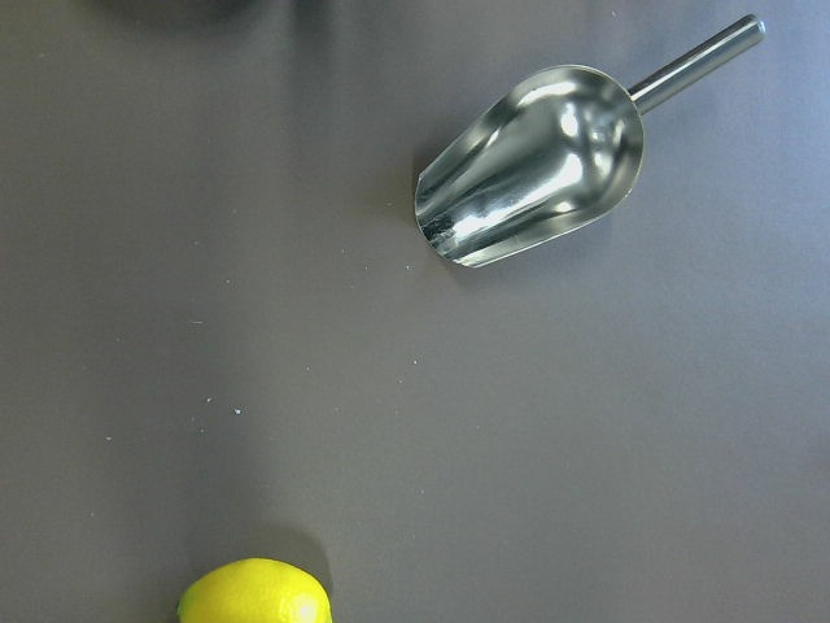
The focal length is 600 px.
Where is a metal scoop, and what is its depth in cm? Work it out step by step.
Location: (551, 156)
Edge pixels: (543, 70), (635, 180)
Span in the image = sqrt((635 - 543)**2 + (180 - 70)**2) = 143 px
Actual span ~ 8.7 cm
Depth = focal length * actual span / span in the image = 600 * 8.7 / 143 = 36.5 cm
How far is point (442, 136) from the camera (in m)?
0.39
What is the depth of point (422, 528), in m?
0.40
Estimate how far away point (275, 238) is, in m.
0.38
